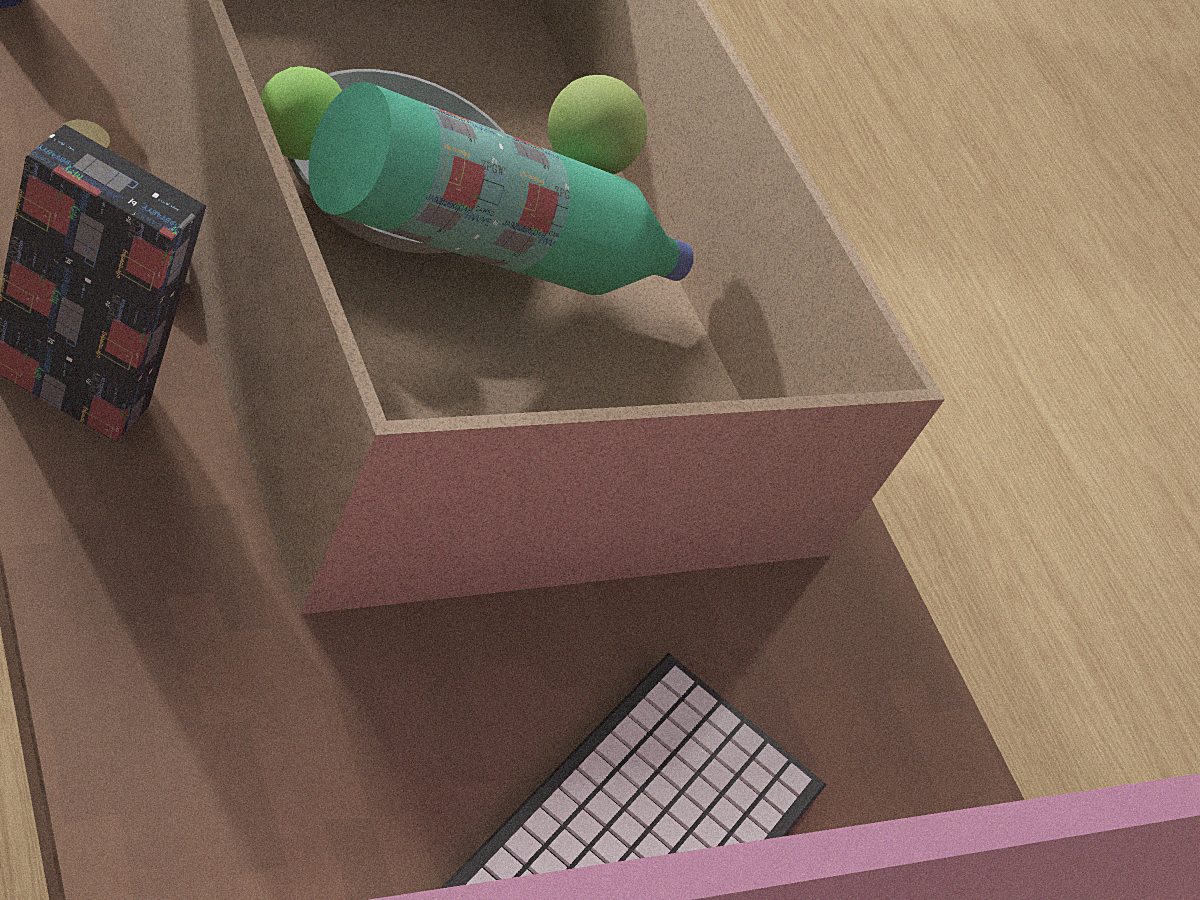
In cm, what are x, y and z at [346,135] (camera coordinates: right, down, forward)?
(-16.4, -20.4, 122.4)

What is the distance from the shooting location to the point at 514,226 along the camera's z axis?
4.167 feet

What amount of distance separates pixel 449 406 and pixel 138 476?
0.229 meters

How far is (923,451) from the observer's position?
2538 millimetres

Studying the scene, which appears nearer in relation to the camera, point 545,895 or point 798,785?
point 545,895

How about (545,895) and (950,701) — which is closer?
(545,895)

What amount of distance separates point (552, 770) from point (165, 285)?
0.367 meters

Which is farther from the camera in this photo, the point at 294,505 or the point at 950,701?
the point at 950,701

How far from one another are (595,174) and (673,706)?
38.5 centimetres

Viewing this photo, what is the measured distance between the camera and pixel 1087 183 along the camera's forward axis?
3.138 meters

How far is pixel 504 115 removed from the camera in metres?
1.536

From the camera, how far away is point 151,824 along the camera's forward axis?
102.0 cm

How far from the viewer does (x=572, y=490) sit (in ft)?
3.766

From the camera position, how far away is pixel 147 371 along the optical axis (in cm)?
115.9

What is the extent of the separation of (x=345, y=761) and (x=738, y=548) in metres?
0.330

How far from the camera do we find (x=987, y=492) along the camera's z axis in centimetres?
253.1

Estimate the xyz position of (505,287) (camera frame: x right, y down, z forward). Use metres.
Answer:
(-0.070, -0.120, 1.400)
